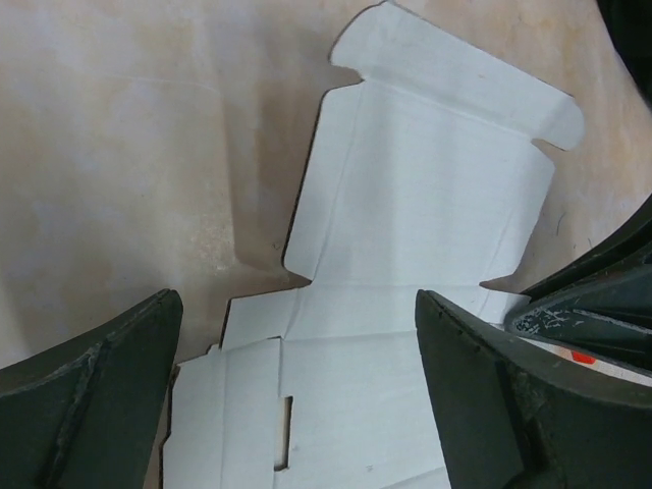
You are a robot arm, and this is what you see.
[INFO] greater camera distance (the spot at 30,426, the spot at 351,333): The spot at 351,333
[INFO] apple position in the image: Not visible
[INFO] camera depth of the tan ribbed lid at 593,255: Tan ribbed lid not visible
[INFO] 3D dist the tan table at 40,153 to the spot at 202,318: 0.075 meters
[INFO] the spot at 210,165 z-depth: 0.159 meters
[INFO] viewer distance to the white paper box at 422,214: 0.214 meters
